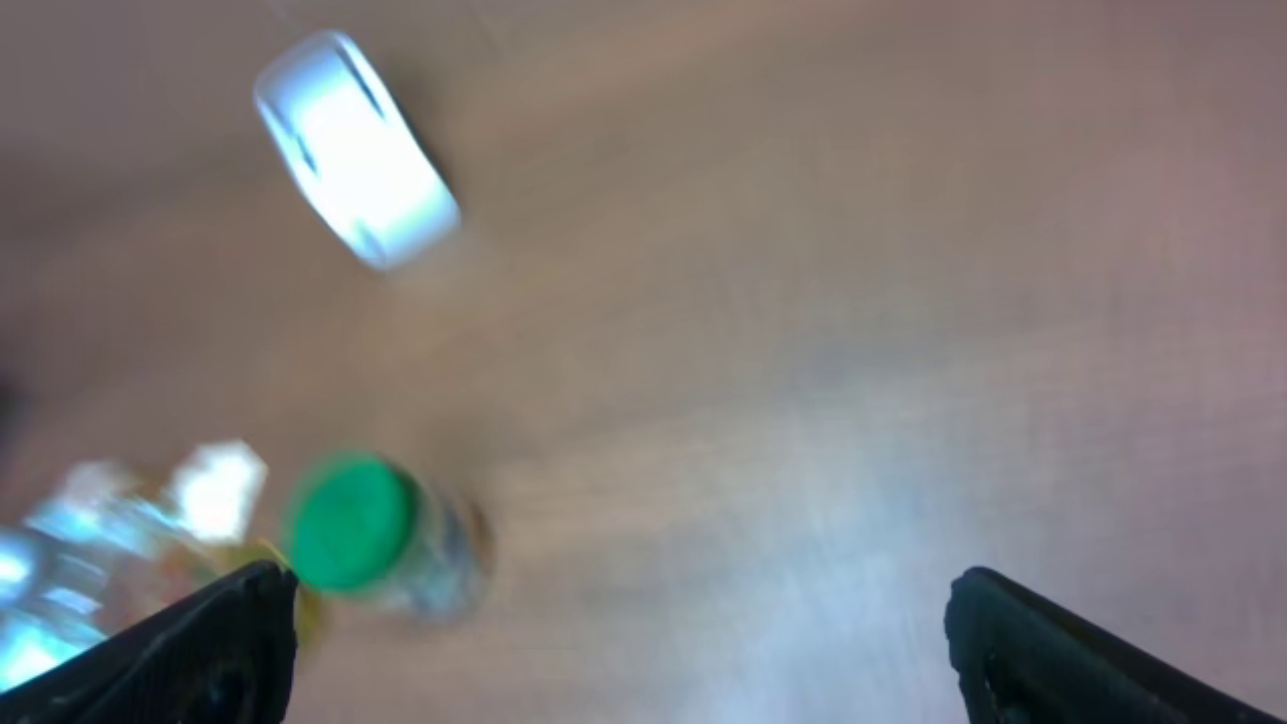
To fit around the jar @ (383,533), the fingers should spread 6cm.
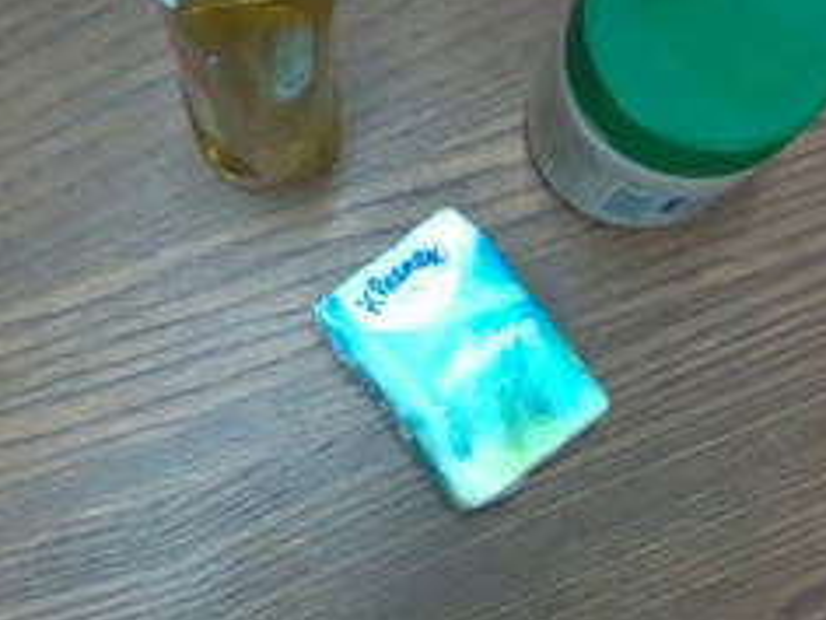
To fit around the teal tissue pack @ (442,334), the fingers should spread 5cm.
